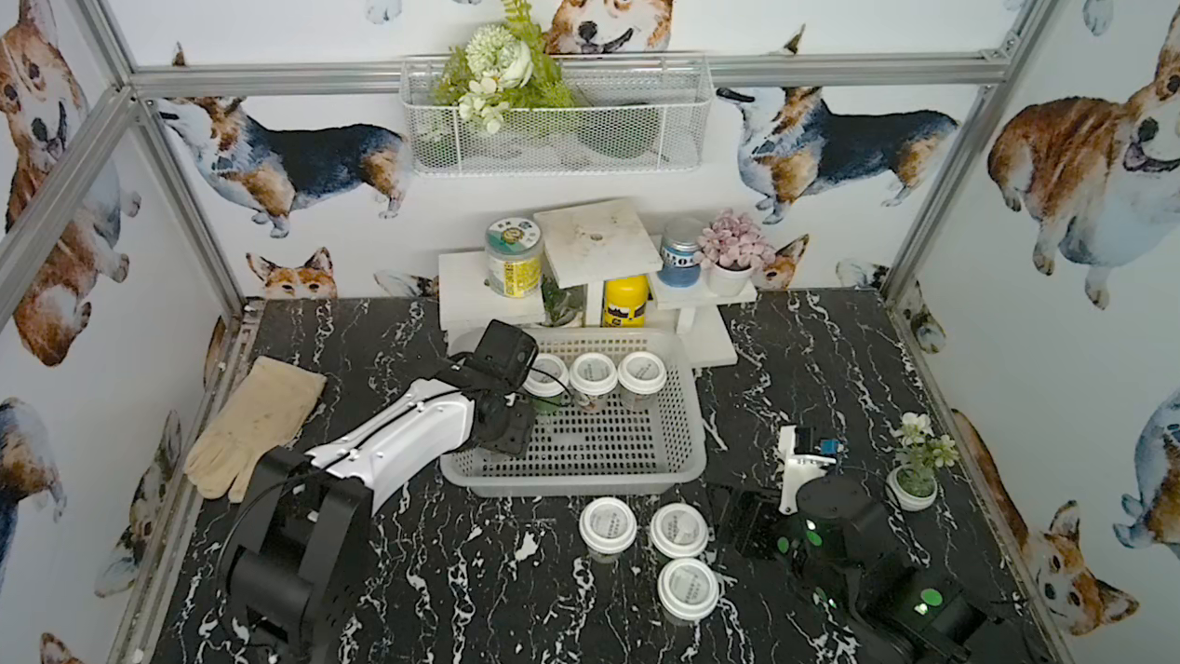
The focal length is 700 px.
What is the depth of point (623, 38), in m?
0.931
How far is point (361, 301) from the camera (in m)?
1.247
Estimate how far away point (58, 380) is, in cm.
80.5
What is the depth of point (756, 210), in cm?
114.8
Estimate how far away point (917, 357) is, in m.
1.216
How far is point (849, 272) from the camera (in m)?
1.261
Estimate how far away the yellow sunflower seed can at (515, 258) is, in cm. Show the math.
Edges: (515, 216), (515, 299)
Physical size ≈ 11.8 cm
Apparent size = 299 - 216 = 83 px
Depth = focal length · physical size / apparent size = 700 · 11.8 / 83 = 99.5 cm
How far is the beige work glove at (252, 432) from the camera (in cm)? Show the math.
Edges: (201, 498), (302, 367)
Physical size ≈ 24.7 cm
Apparent size = √((302 - 201)² + (498 - 367)²) = 165 px
Depth = focal length · physical size / apparent size = 700 · 24.7 / 165 = 104.8 cm
